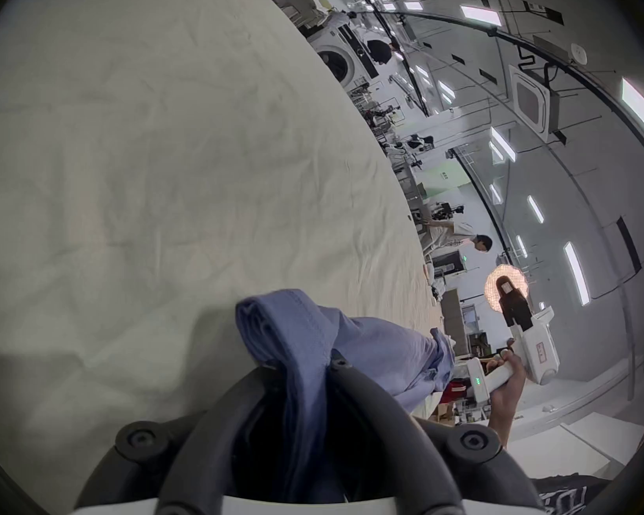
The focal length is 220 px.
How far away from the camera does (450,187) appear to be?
16.091 feet

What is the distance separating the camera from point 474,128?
552.3 cm

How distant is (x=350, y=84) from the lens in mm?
1629

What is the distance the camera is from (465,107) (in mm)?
5255

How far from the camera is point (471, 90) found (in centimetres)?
504.6

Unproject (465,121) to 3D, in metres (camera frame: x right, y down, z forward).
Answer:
(4.770, -4.403, 5.427)

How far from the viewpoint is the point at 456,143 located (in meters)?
6.143

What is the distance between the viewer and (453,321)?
129.82 inches

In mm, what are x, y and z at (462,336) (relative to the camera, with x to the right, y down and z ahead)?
(2364, 1315, 3116)

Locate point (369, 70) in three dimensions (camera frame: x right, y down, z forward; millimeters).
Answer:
(450, -1662, 1492)

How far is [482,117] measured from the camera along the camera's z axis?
5.168m

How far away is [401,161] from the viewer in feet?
16.614
